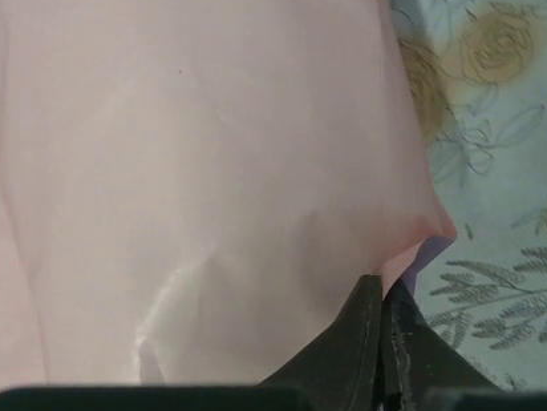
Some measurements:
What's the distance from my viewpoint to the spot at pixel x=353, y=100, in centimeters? ~19.8 cm.
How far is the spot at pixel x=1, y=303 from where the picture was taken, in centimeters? ~31.3 cm.
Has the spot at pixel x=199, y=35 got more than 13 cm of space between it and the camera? Yes.
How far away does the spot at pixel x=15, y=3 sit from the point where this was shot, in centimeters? ~27.9 cm.
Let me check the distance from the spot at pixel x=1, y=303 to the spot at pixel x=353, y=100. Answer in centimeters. ~21.5 cm.
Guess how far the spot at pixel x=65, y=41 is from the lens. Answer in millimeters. ~253 mm.
